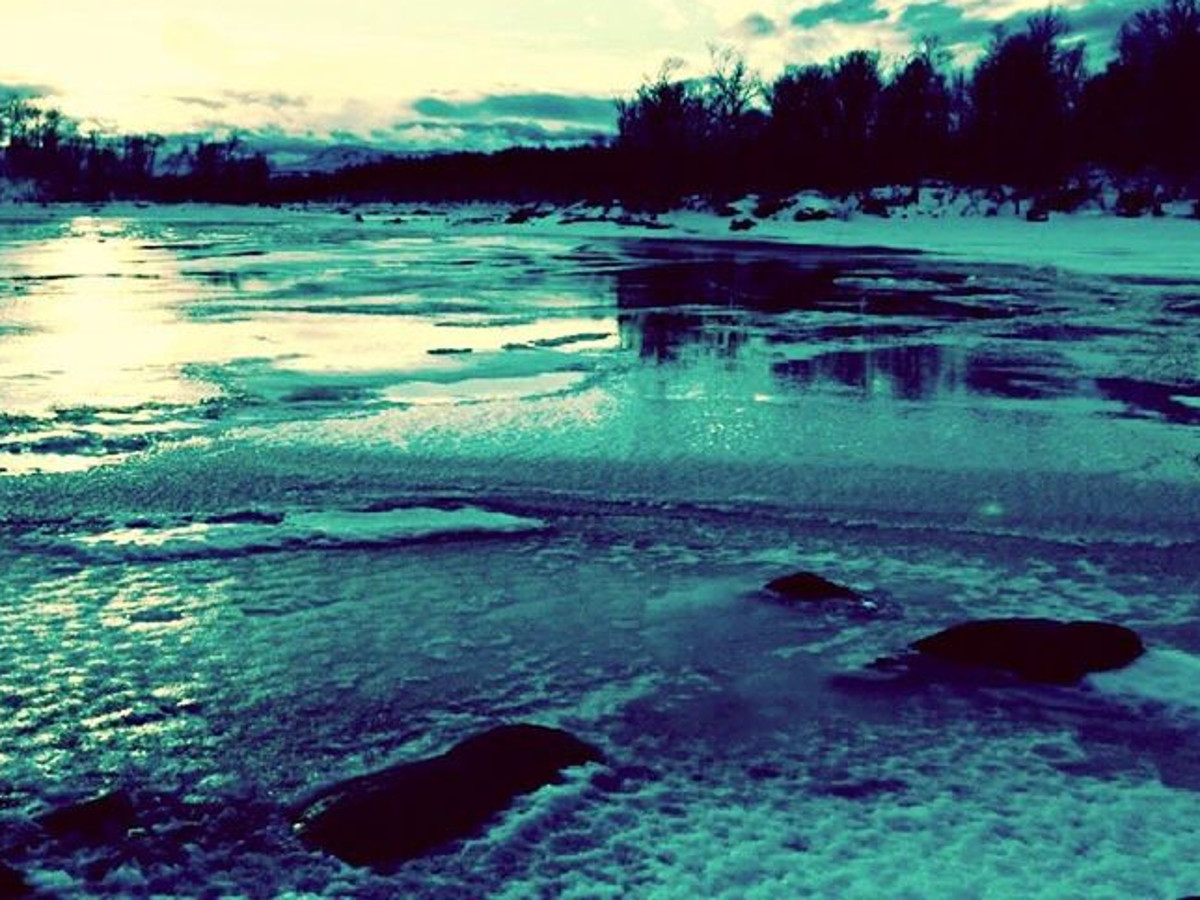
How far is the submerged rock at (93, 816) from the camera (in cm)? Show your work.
Edge pixels: (44, 832), (134, 806)
Actual size ≈ 24.4 cm
Apparent size = √((134 - 44)² + (832 - 806)²) = 94 px
Focal length ≈ 1100 px
Depth = focal length · actual size / apparent size = 1100 · 24.4 / 94 = 285.5 cm
